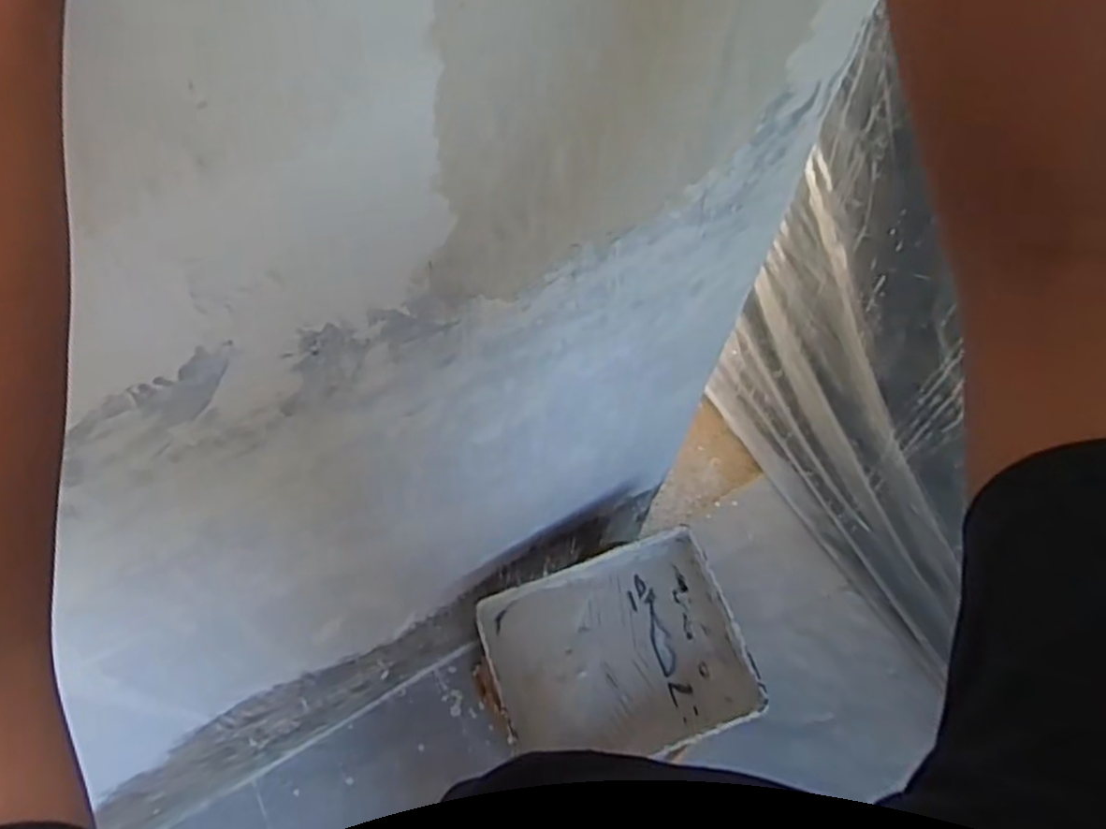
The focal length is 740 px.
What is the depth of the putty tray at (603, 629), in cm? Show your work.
Edge pixels: (499, 705), (732, 614)
Real size ≈ 36.8 cm
Apparent size = √((732 − 499)² + (705 − 614)²) = 250 px
Depth = focal length × real size ÷ apparent size = 740 × 36.8 ÷ 250 = 108.9 cm
